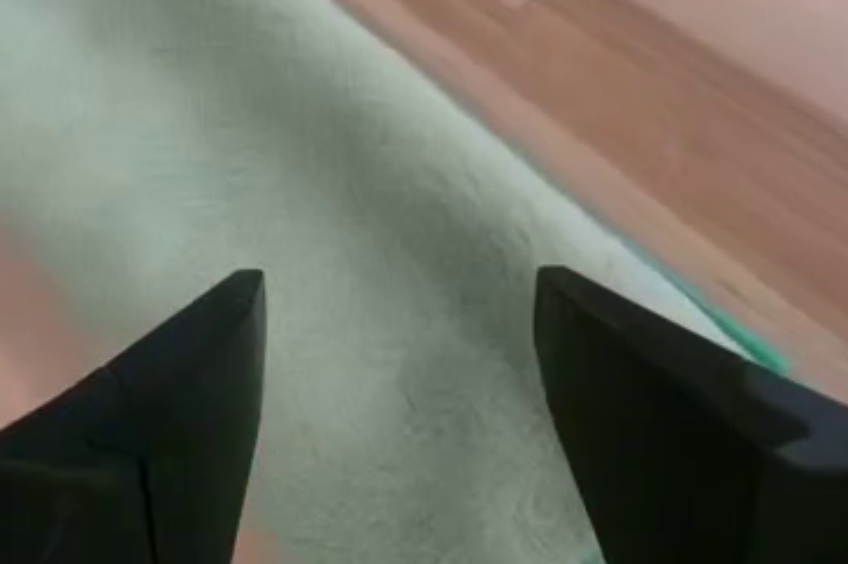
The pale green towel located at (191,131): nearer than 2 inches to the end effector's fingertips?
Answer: No
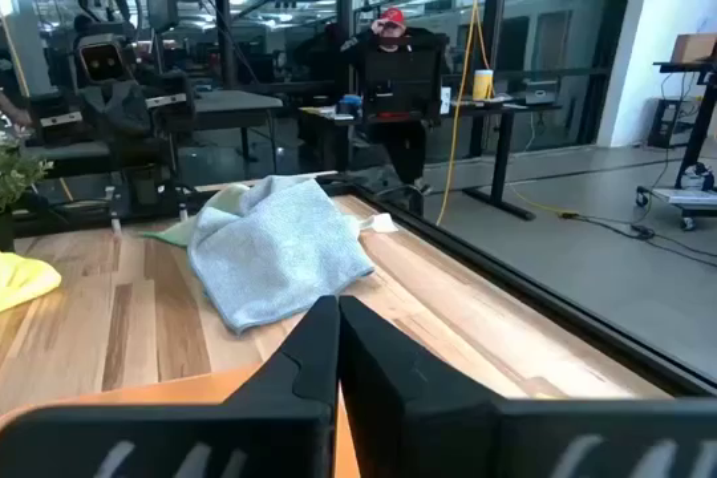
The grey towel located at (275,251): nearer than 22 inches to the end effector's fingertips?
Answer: Yes
